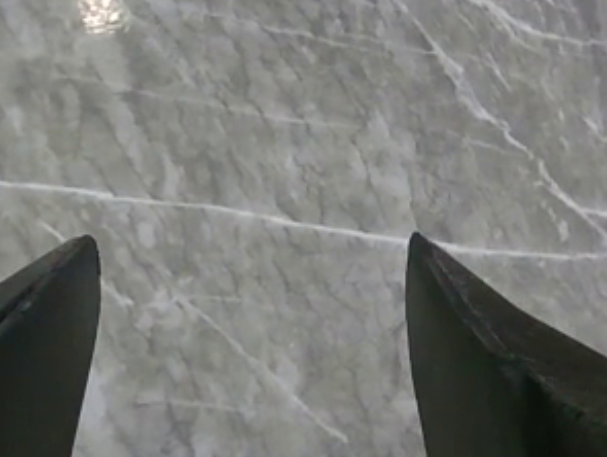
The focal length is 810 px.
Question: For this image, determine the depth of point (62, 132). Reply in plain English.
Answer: Its depth is about 290 mm.

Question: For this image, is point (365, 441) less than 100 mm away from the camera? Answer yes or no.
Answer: no

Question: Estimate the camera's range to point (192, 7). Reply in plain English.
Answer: Roughly 302 mm.

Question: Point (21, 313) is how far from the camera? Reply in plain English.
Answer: The depth is 106 mm.

